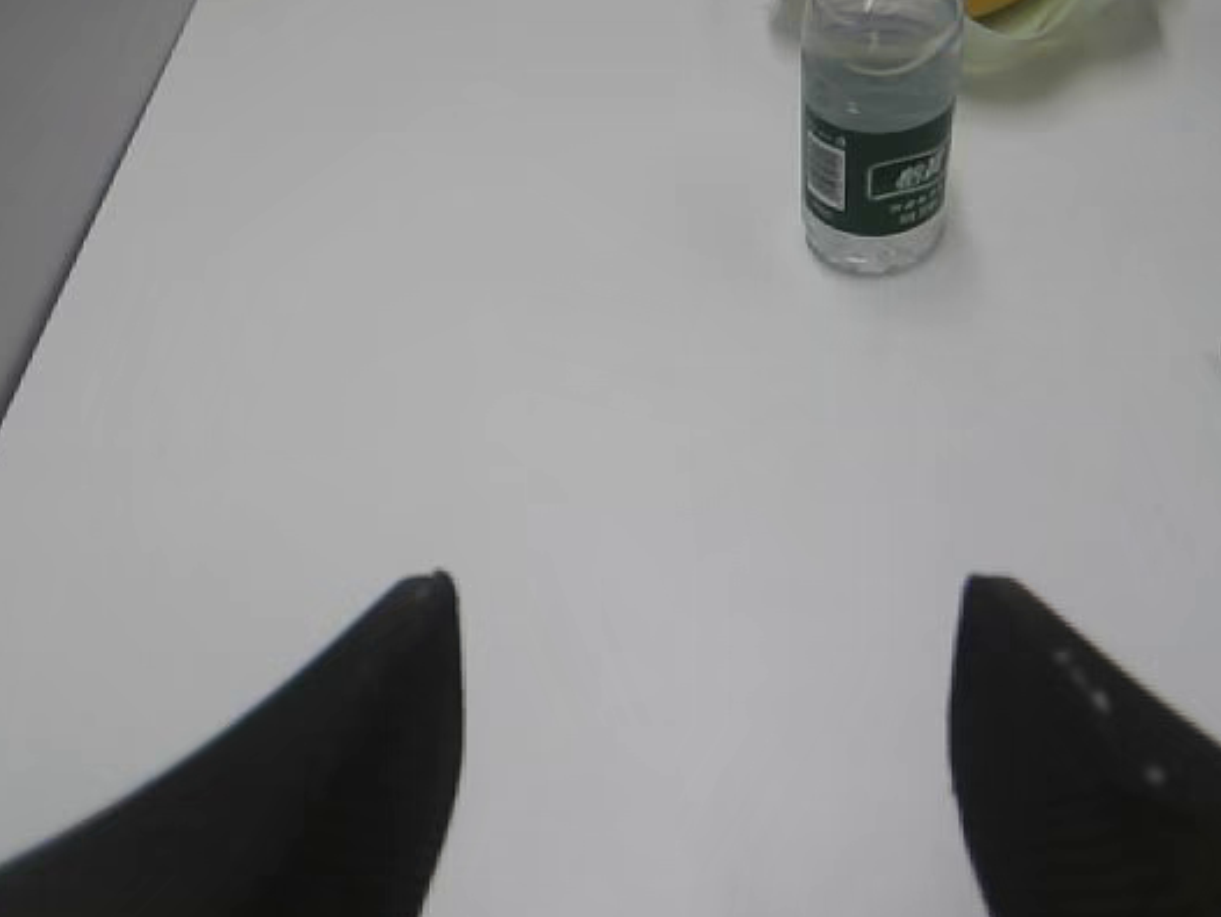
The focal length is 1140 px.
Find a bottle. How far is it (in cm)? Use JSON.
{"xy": [885, 22], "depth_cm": 39.7}
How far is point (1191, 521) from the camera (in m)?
0.387
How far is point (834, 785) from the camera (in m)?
0.340
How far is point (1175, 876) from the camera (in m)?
0.069
